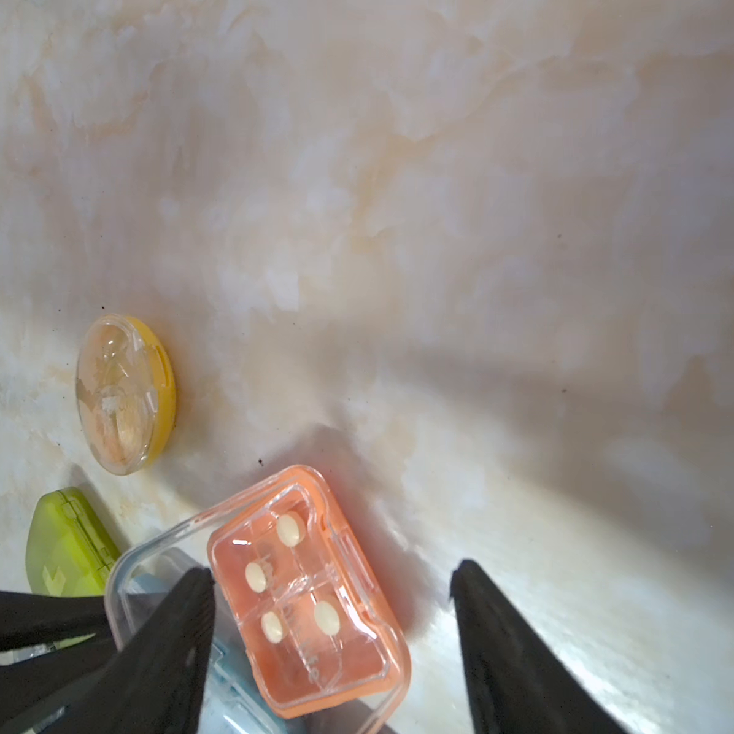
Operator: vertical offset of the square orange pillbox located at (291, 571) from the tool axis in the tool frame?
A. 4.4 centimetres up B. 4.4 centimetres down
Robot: B
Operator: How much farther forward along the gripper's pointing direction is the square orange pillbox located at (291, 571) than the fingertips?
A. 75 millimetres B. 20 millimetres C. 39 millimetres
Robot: C
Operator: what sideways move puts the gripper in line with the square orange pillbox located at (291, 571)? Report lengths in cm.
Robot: 1.6 centimetres left
